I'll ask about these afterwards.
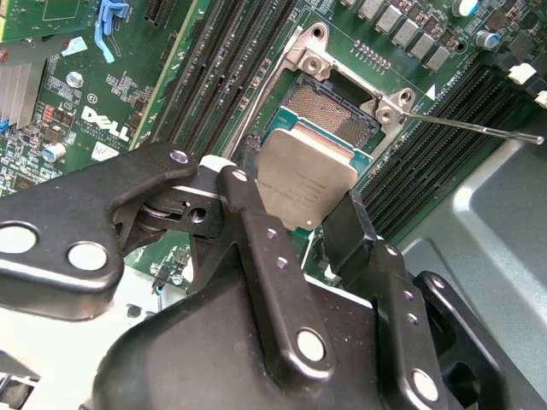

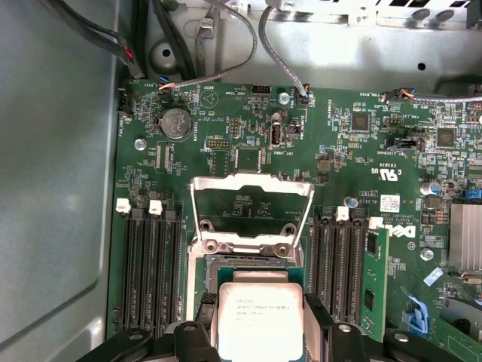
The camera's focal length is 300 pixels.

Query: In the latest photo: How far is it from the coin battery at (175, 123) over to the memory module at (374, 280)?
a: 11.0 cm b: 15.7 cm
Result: b
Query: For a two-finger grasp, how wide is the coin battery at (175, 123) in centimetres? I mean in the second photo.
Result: 2.2 cm.
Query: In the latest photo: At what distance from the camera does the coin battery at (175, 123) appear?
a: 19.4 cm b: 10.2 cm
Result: a
